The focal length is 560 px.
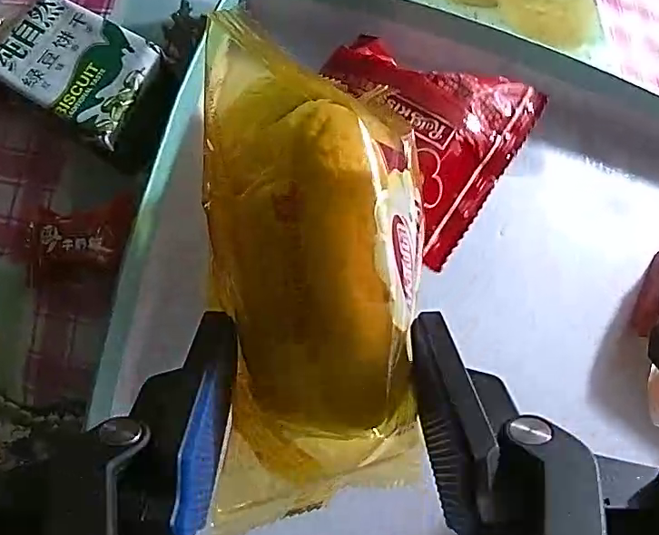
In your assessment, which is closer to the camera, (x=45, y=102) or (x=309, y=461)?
(x=309, y=461)

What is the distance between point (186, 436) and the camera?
83mm

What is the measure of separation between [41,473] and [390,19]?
195mm

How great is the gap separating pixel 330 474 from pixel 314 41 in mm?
164

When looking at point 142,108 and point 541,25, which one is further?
point 541,25

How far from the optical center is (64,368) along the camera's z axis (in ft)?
0.56

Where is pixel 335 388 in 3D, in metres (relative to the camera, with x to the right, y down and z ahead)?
(0.001, 0.024, 0.110)

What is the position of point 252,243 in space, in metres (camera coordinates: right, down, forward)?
(-0.016, -0.005, 0.118)

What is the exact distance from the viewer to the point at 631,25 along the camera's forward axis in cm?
26.4

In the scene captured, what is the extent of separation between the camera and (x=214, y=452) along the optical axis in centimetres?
9.4

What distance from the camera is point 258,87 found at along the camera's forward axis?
0.12m

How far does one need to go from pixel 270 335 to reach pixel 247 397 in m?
0.01

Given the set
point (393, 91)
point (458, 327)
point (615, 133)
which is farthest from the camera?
point (615, 133)

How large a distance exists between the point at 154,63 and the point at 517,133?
12.4 centimetres

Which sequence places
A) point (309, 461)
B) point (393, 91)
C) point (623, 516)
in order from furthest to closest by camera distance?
point (393, 91)
point (309, 461)
point (623, 516)

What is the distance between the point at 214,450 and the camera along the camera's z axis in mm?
94

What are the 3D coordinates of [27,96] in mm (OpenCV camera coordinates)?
(-104, -56, 164)

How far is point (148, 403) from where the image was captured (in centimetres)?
9.2

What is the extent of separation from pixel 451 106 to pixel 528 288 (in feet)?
0.28

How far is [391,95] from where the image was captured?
0.16 metres

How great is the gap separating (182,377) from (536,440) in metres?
0.06

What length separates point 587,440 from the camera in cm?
19.9

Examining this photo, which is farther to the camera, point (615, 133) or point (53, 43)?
point (615, 133)
